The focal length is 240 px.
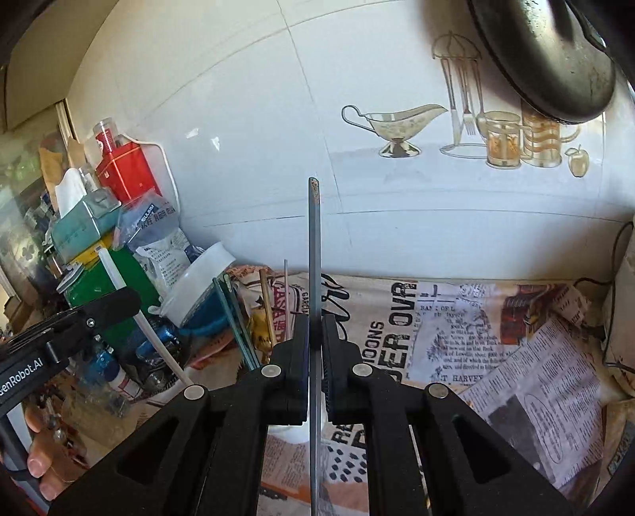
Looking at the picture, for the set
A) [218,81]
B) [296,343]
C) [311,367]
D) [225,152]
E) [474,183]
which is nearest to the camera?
[296,343]

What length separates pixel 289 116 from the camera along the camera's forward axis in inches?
11.91

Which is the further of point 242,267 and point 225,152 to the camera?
point 242,267

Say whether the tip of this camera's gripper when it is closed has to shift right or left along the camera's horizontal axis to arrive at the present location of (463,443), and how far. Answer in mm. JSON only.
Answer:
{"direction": "right", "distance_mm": 44}

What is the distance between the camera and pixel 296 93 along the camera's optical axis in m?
0.276

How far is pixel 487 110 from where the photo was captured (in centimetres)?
19.5

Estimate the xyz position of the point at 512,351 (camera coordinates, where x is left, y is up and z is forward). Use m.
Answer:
(-0.310, -0.138, 0.263)

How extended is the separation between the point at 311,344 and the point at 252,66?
0.363 meters

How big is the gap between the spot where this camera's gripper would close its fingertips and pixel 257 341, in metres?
0.182

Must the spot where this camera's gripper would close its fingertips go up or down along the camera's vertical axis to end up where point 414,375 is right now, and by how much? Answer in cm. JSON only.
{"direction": "down", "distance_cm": 12.7}

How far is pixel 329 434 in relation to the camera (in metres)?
0.270

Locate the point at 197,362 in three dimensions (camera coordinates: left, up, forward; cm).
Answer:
(22.8, -20.4, 43.0)

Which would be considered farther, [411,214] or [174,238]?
[174,238]

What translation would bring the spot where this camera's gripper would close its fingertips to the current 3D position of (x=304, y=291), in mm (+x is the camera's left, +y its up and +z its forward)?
(12, -24, 373)

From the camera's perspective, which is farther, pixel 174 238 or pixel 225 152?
pixel 174 238

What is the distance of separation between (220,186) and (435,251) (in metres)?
0.400

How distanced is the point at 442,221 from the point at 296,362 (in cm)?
32.1

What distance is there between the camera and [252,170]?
38.4cm

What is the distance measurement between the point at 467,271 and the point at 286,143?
353 millimetres

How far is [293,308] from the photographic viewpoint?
48.6 cm

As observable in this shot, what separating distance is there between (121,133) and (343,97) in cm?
55.8

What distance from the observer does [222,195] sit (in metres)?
0.444

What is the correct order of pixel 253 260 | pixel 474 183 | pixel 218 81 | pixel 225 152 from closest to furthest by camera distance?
pixel 474 183, pixel 218 81, pixel 225 152, pixel 253 260

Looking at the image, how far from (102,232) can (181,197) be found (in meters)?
0.203

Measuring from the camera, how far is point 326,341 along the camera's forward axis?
0.098 metres

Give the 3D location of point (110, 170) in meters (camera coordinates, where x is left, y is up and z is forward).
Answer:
(0.454, 0.207, 0.389)

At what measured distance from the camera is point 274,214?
1.405ft
